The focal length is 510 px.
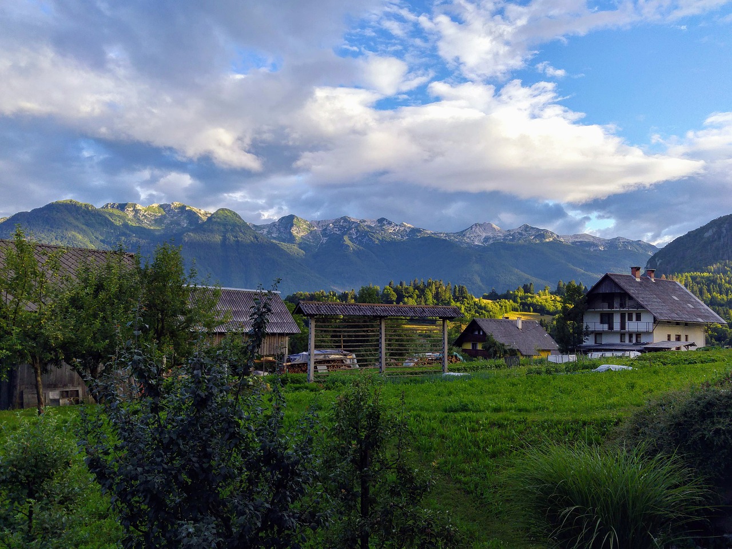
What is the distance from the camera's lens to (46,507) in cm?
524

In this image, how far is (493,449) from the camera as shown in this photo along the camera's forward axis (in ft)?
32.7

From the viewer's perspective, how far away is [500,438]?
411 inches

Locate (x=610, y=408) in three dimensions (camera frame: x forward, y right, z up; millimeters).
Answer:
(12555, 5985, -3269)

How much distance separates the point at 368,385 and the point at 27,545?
379 centimetres

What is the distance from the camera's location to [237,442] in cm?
415

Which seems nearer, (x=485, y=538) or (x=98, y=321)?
(x=485, y=538)

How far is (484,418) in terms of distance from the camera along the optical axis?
1176 cm

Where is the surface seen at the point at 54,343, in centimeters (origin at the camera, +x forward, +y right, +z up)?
(1381, -840, -187)

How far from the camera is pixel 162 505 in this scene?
394 centimetres

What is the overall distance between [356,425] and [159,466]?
9.04 ft

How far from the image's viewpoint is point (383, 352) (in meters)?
21.7

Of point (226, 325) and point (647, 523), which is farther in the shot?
point (226, 325)

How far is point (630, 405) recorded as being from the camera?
41.6 ft

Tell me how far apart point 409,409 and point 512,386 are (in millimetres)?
5888

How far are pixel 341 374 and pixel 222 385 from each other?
1690 cm

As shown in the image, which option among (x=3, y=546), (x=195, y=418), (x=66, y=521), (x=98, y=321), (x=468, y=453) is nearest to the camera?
(x=195, y=418)

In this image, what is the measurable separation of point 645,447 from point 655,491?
71.4 inches

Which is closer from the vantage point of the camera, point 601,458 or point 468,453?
point 601,458

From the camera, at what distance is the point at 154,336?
17125 millimetres

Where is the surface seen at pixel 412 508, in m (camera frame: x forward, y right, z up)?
(6.14, 0.55, -2.80)

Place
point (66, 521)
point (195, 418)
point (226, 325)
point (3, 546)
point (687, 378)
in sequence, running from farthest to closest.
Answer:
1. point (226, 325)
2. point (687, 378)
3. point (3, 546)
4. point (66, 521)
5. point (195, 418)

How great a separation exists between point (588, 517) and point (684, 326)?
6565cm
